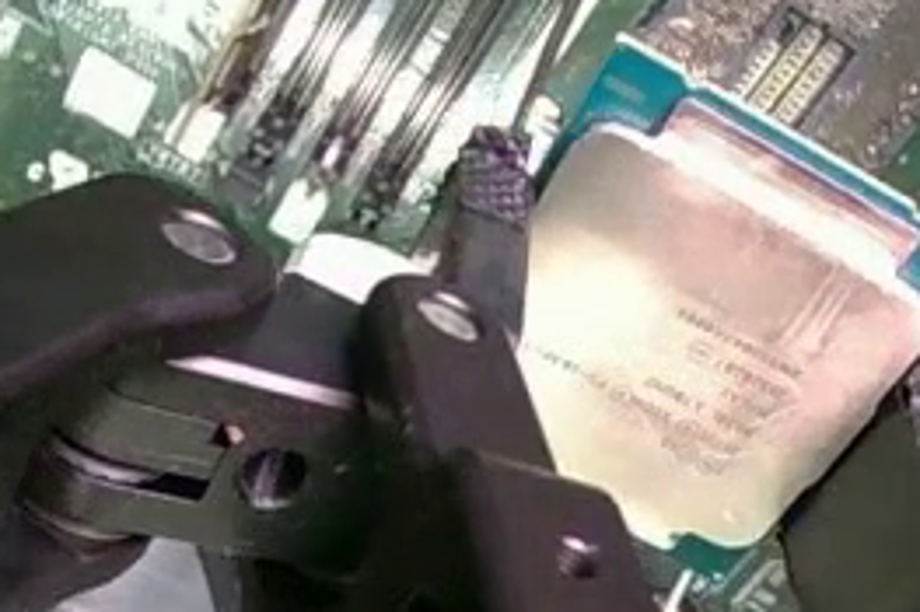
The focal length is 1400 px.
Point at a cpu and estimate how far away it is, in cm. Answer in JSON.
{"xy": [708, 344], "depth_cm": 14.4}
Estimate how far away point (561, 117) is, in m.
0.236
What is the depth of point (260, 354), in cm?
10.4
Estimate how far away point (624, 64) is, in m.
0.136
